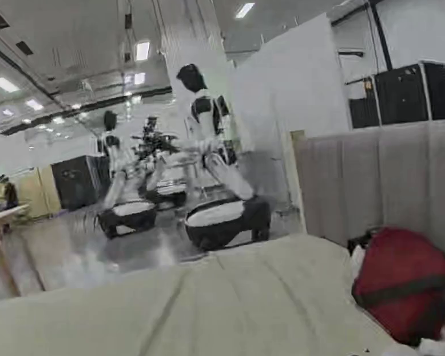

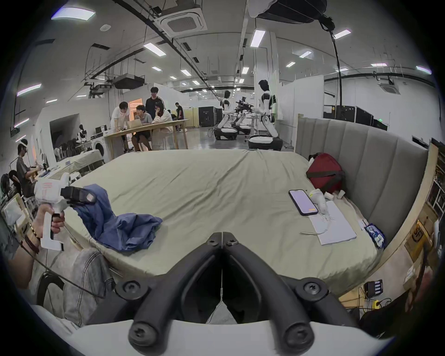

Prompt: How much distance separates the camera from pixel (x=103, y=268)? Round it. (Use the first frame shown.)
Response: 9 feet from the camera.

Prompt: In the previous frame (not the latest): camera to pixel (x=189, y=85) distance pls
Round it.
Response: About 9 feet.

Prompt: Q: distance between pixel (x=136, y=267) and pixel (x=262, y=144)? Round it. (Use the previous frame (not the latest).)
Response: Around 7 feet, point to point.

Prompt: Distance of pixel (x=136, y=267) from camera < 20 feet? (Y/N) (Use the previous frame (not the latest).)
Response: Y.

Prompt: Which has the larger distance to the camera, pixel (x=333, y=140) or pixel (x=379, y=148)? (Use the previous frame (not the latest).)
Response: It would be pixel (x=333, y=140).

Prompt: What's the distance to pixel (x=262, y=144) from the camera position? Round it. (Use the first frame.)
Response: I'd estimate 13 feet.

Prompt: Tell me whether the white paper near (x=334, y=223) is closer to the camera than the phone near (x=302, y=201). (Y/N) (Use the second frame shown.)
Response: Y.

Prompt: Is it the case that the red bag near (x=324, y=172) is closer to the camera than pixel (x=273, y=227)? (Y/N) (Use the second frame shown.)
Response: N.

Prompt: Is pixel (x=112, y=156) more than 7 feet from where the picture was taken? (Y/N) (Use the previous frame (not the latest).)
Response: Y.

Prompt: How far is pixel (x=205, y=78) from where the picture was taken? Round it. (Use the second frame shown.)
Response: Its depth is about 22 feet.

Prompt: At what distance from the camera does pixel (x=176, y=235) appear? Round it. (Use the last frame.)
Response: Approximately 1 foot.

